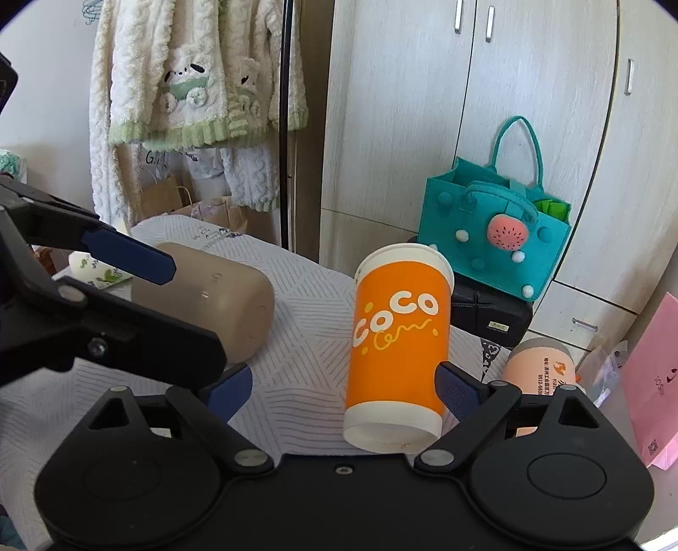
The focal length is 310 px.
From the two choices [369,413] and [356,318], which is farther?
[356,318]

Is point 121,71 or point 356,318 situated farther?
point 121,71

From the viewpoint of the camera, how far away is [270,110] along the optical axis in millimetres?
706

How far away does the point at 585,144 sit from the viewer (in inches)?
19.43

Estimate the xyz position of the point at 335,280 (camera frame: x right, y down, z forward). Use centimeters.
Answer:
(-0.6, -1.5, 32.4)

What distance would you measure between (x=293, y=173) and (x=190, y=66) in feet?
1.858

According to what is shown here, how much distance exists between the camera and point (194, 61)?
45.3cm

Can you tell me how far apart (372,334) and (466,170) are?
1.826 ft

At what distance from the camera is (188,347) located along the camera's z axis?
78mm

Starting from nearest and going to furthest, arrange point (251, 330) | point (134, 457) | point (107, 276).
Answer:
1. point (134, 457)
2. point (251, 330)
3. point (107, 276)

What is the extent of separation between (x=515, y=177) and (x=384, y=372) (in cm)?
66.0

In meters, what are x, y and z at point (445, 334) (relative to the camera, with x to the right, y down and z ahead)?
(0.068, 0.025, 0.196)

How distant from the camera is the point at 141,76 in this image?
0.397 metres

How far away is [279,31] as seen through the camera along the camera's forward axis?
1.846ft

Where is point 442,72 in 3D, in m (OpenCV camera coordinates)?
(0.230, -0.505, 0.556)

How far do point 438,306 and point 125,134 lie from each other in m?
0.622

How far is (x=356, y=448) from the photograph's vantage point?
19.0 cm

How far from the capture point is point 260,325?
0.743ft

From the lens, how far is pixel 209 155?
1049mm

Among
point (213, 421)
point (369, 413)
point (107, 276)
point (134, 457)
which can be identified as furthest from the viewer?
point (107, 276)

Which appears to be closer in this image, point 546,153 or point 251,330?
point 251,330

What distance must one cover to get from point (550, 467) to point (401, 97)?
0.779 meters

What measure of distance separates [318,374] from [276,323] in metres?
0.066
